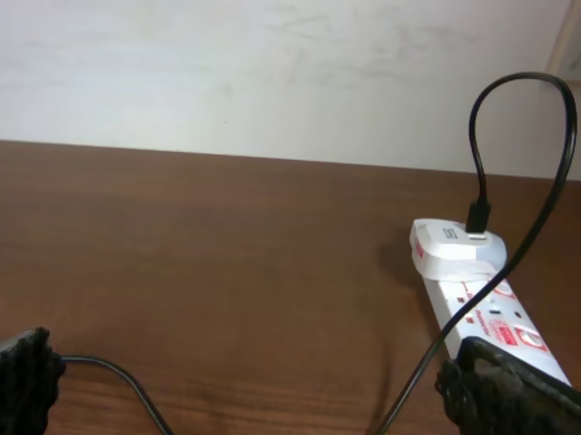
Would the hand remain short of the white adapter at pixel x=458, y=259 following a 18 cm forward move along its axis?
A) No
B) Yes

B

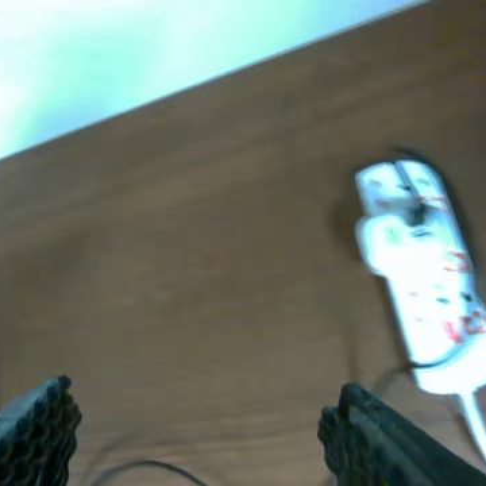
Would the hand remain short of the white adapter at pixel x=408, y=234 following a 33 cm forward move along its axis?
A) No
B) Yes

A

